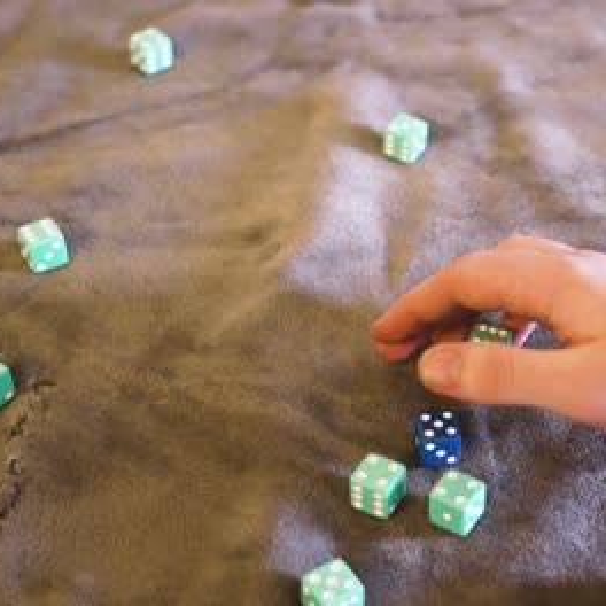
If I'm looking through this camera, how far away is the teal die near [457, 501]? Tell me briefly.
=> Looking through the camera, the teal die near [457, 501] is about 72.8 centimeters away.
